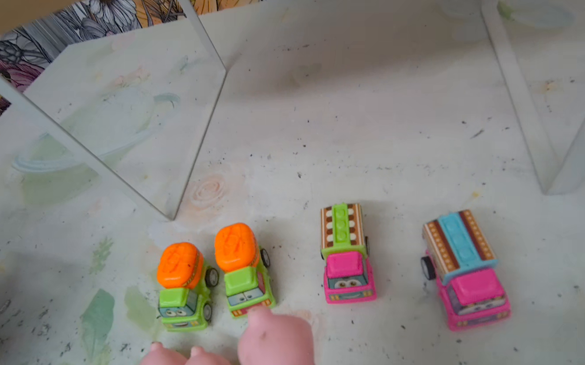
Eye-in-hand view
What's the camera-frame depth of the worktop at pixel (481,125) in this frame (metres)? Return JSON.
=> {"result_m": 0.219}
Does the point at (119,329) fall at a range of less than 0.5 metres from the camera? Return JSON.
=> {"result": true}
